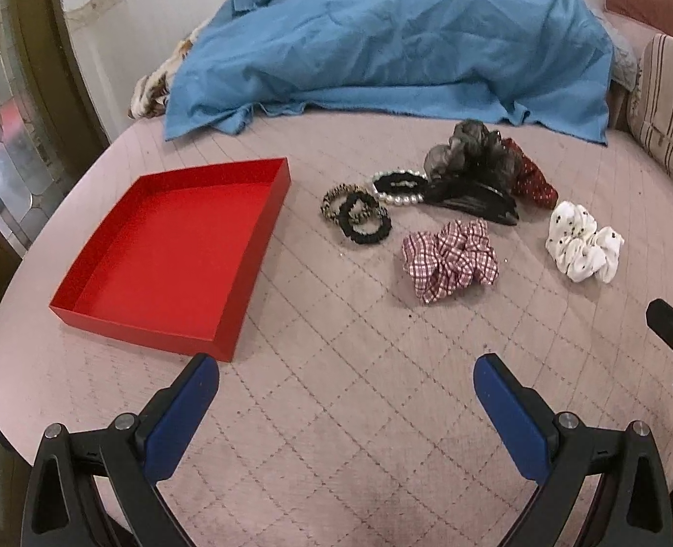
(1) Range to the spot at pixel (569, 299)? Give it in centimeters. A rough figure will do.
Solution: 21 cm
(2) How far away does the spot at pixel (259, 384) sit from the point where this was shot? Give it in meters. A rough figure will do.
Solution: 0.20 m
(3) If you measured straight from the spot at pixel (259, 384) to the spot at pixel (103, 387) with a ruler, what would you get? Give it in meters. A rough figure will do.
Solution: 0.16 m
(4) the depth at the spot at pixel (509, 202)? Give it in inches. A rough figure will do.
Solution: 10 in
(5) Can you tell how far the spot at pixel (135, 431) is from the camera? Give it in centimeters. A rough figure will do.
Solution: 6 cm
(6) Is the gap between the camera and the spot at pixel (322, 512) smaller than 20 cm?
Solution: yes
